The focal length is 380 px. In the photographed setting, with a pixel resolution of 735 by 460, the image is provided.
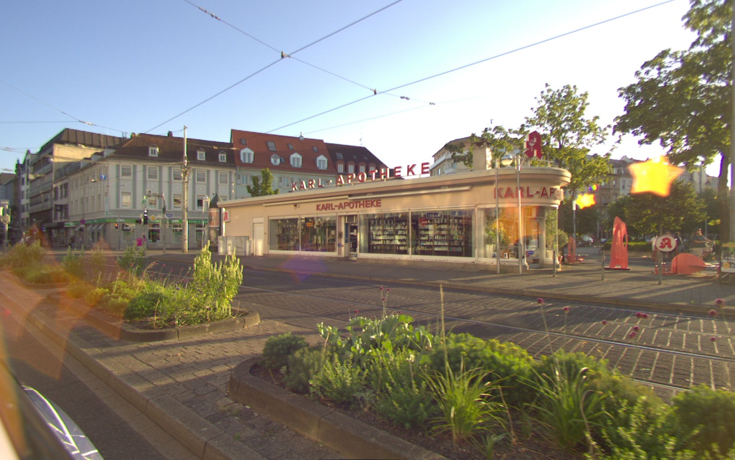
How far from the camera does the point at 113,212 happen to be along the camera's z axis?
48134mm

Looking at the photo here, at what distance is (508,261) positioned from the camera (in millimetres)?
14420

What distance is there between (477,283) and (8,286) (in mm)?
13881

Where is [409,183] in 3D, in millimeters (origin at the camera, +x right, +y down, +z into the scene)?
(2210, -2066, 17777)

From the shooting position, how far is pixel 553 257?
1604 centimetres

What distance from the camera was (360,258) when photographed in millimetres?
20362

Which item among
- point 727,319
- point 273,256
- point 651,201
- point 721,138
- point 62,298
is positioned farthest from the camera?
point 651,201

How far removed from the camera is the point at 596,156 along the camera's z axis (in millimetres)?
20470

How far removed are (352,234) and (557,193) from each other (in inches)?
420

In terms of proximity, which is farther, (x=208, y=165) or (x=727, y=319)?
(x=208, y=165)

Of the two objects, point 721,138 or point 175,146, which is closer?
point 721,138

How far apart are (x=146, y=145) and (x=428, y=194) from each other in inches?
1908

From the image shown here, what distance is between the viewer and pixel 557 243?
1781cm

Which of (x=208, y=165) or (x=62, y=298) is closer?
(x=62, y=298)

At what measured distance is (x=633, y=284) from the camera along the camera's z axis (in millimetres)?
11360

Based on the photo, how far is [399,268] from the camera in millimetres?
17412

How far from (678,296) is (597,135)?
14291 mm

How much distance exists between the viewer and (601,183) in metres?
21.1

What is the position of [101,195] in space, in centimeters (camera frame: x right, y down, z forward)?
(-3432, -429, 5028)

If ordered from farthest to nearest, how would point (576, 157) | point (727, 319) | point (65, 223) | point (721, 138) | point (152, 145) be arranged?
point (65, 223), point (152, 145), point (576, 157), point (721, 138), point (727, 319)

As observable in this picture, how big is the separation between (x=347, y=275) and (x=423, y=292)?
159 inches

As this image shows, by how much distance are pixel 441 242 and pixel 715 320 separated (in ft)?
102

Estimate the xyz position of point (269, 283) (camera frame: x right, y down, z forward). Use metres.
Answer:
(-2.95, 1.71, 12.19)
